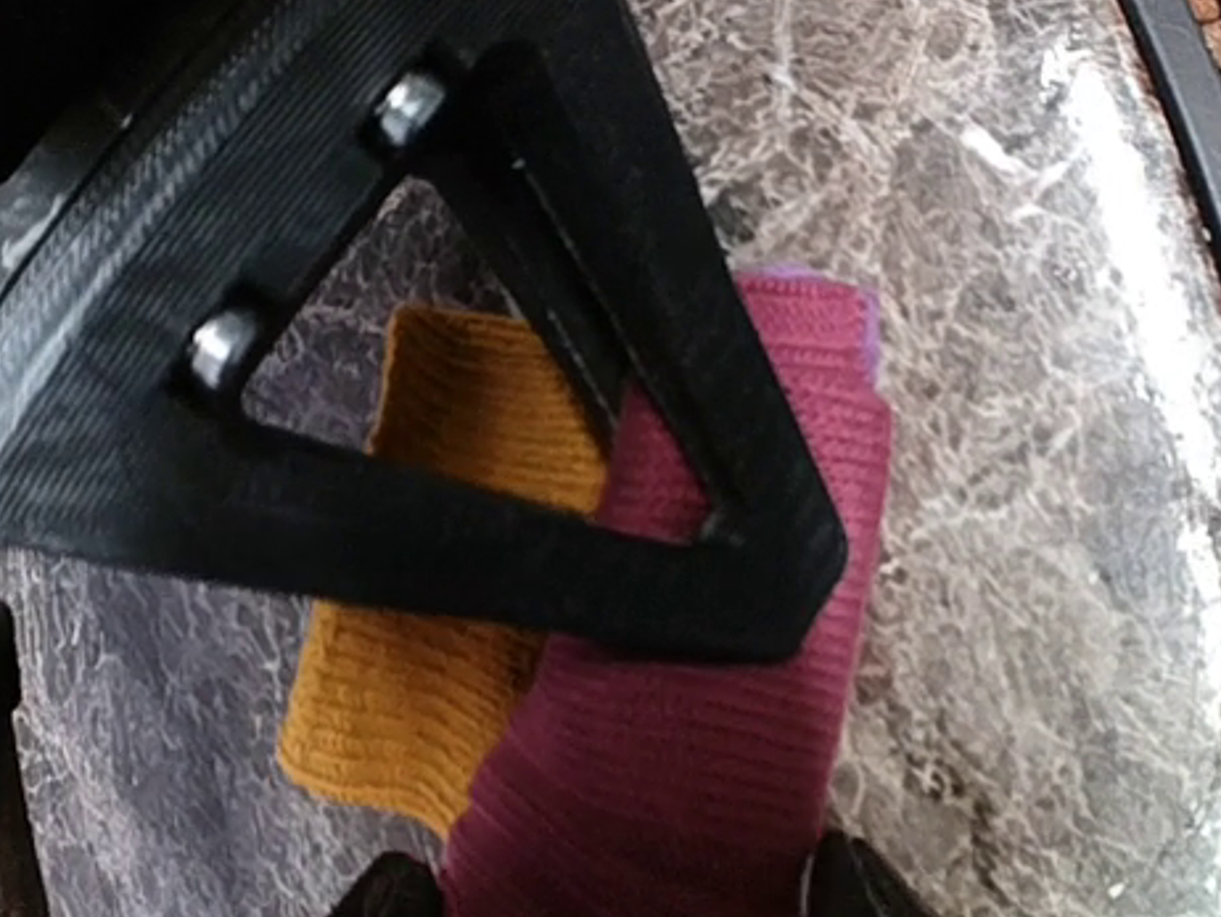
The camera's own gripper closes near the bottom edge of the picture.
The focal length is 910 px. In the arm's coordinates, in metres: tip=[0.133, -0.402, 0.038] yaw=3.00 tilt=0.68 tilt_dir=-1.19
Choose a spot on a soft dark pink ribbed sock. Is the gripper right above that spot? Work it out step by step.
Soft dark pink ribbed sock: pixel (635, 839)
Where the gripper would land: (624, 880)
Gap right in the picture: about 0.002 m
Gap up in the picture: about 0.006 m
Picture right, in the arm's axes = (cos(yaw), sin(yaw)) = (cos(3.00), sin(3.00)) = (-0.990, 0.141)
Picture up, in the arm's axes = (-sin(yaw), cos(yaw)) = (-0.141, -0.990)
Move = gap right * picture right + gap up * picture up = 0.002 * (-0.990, 0.141) + 0.006 * (-0.141, -0.990) = (-0.003, -0.006) m
Target = tip + move = (0.133, -0.402) + (-0.003, -0.006) = (0.130, -0.408) m
Length of the move = sqrt((-0.003)^2 + (-0.006)^2) = 0.007 m
Lined up (within 0.02 m)? 0.007 < 0.02, so yes
